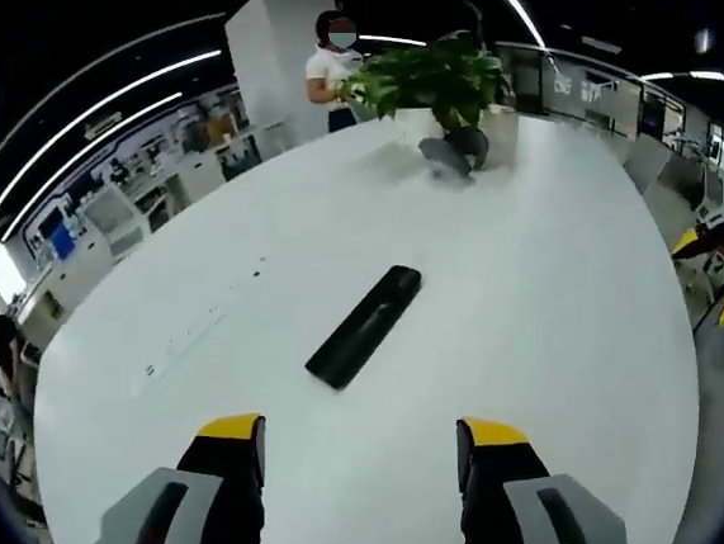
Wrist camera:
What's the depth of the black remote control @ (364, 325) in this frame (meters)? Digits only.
0.244
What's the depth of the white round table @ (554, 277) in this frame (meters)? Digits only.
0.253
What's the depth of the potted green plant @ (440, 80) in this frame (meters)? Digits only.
0.420
